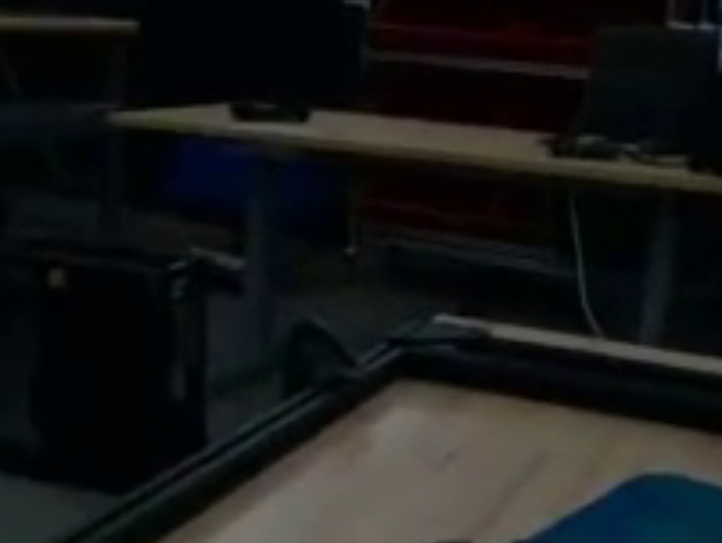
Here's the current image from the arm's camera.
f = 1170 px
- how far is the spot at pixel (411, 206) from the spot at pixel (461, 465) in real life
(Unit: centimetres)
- 343.0 centimetres
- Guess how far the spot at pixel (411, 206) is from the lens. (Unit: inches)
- 160.6 inches
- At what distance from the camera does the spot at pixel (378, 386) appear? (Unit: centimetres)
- 79.6 centimetres
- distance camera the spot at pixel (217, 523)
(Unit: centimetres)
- 57.4 centimetres
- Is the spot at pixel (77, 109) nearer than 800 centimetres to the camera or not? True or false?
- true
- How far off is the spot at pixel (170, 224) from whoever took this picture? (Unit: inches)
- 167.1 inches
